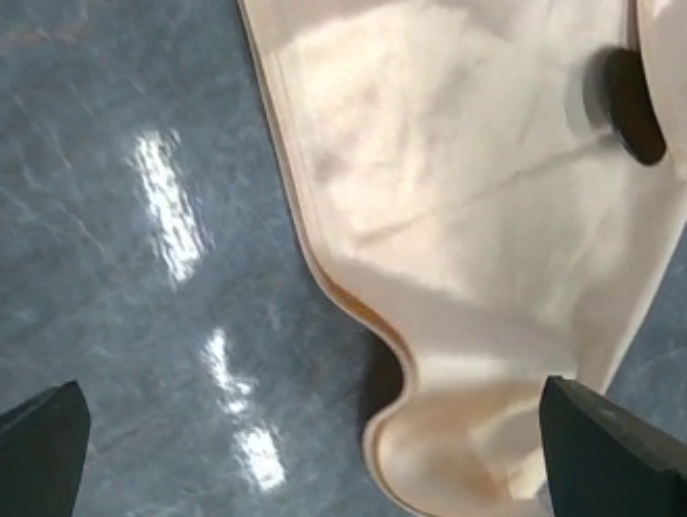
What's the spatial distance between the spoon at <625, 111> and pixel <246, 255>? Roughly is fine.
7 inches
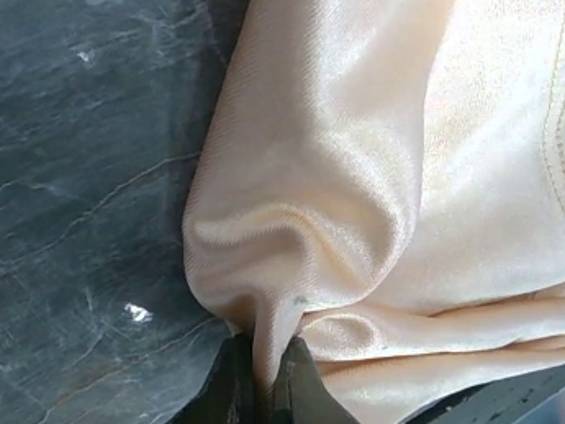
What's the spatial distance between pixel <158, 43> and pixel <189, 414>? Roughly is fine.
2 inches
